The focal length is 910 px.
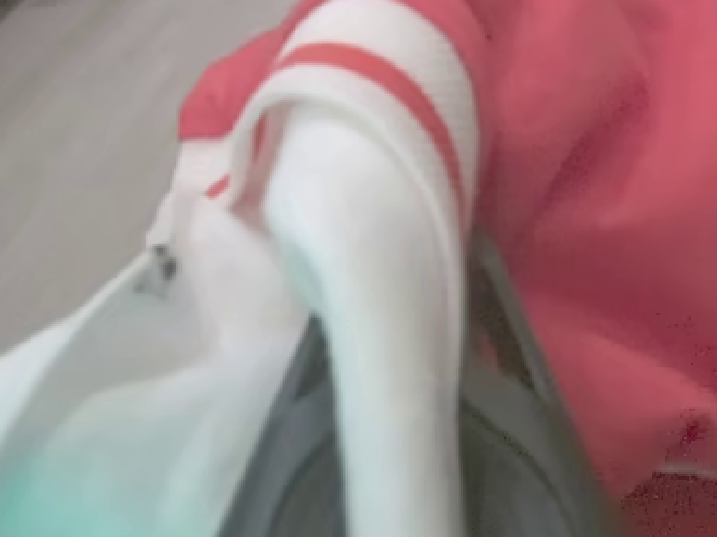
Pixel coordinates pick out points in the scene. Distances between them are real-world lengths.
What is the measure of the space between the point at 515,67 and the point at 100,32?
1.64m

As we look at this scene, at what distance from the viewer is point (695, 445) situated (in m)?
0.10

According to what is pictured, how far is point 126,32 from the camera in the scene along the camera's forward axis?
158.0 cm

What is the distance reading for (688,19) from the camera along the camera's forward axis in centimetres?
11.3

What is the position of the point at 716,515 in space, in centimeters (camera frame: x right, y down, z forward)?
(4.4, 3.0, 11.2)

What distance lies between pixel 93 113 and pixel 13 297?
1.308 ft

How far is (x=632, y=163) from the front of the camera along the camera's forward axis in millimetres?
103

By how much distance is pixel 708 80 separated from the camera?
108mm

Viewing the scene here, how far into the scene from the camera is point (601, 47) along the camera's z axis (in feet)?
0.34

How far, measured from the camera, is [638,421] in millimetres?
94

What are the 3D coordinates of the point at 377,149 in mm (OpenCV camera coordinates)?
(2, -12, 89)

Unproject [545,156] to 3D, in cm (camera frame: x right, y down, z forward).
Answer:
(2.1, -1.3, 10.0)

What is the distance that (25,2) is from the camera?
191.1 centimetres

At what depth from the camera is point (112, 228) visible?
43.85 inches
